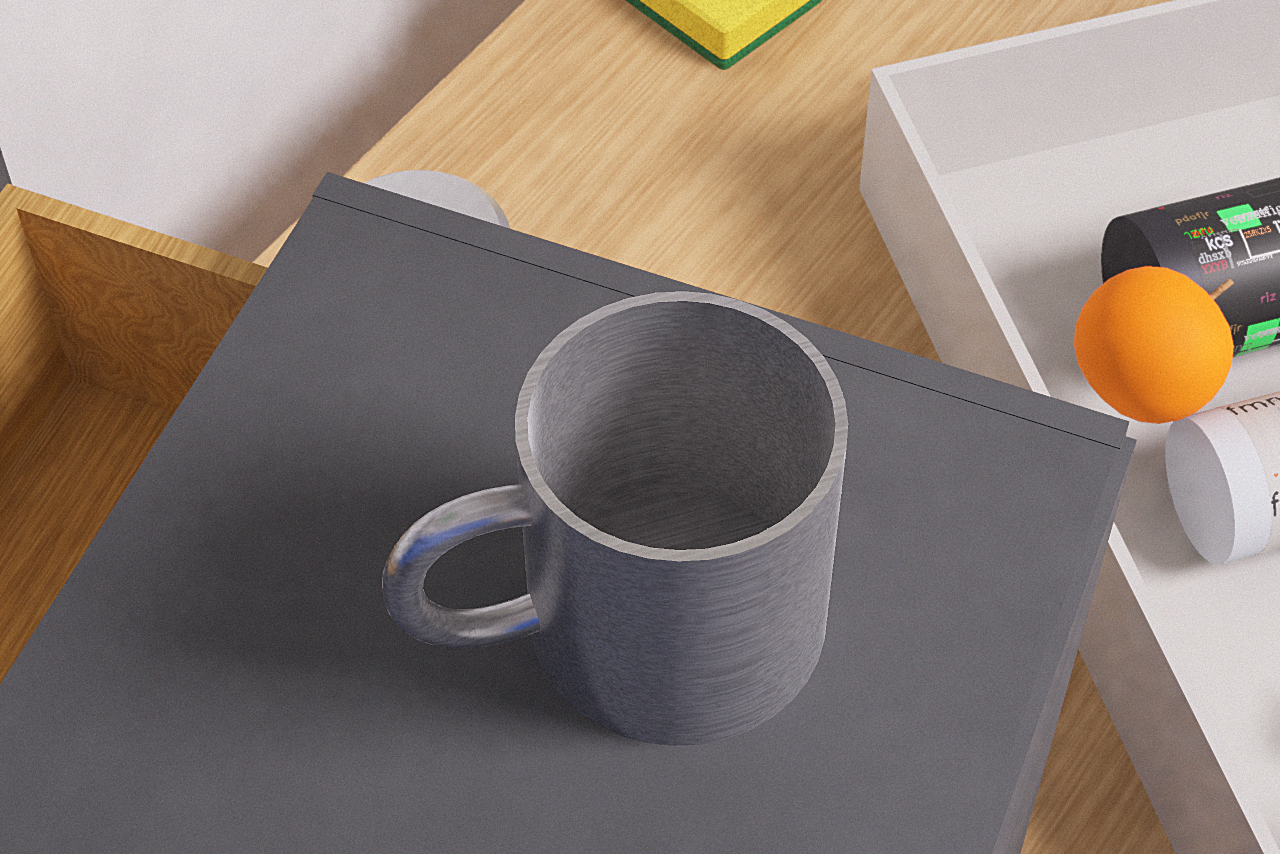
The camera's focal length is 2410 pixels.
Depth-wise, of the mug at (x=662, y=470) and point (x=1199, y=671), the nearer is the mug at (x=662, y=470).
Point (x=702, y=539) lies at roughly 0.64 m from the camera.
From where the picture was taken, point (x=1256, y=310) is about 0.96 m away.
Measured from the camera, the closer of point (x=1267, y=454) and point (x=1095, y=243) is point (x=1267, y=454).
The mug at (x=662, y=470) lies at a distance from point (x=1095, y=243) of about 0.45 m.
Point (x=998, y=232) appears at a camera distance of 1.05 m.
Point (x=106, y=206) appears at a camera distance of 1.10 m.
